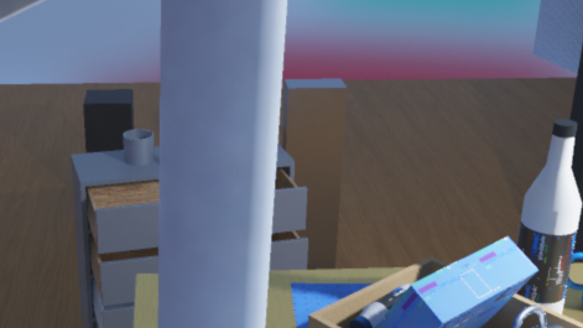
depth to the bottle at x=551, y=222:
1.26 m
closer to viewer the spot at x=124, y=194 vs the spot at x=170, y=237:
the spot at x=170, y=237
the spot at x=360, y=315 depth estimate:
1.20 m
